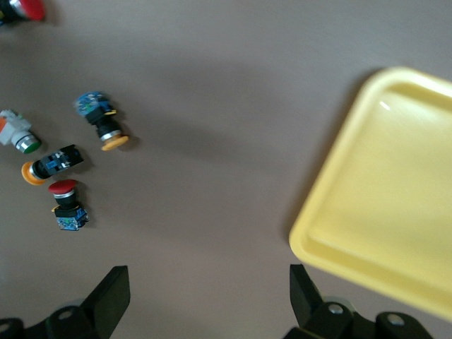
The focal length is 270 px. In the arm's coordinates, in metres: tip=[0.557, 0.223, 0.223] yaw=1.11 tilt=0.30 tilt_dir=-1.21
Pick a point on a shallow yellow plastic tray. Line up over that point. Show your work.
Shallow yellow plastic tray: pixel (372, 225)
Spot straight below the gripper: (252, 161)
Error right in the image ≈ 0.166 m
Error up in the image ≈ -0.083 m
Image right, in the arm's axes = (cos(yaw), sin(yaw)) = (cos(1.11), sin(1.11)) = (0.445, 0.896)
Image up, in the arm's axes = (-sin(yaw), cos(yaw)) = (-0.896, 0.445)
Move = error right × image right + error up × image up = 0.166 × (0.445, 0.896) + (-0.083) × (-0.896, 0.445) = (0.148, 0.112) m
Goal = tip + move = (0.557, 0.223) + (0.148, 0.112) = (0.705, 0.335) m
Length of the move = √(0.148² + 0.112²) = 0.186 m
Already lined up (within 0.02 m)? 0.186 ≥ 0.02, so no
